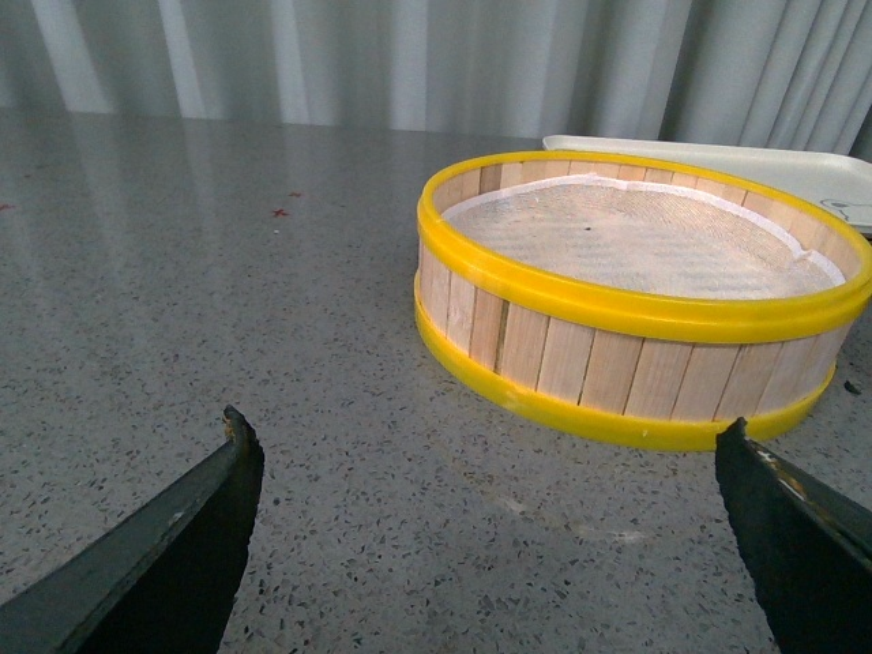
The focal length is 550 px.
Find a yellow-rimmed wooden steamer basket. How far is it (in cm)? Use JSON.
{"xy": [601, 361], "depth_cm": 20.3}
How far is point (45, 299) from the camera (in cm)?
29.7
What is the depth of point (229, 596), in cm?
8.7
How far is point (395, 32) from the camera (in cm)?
66.4
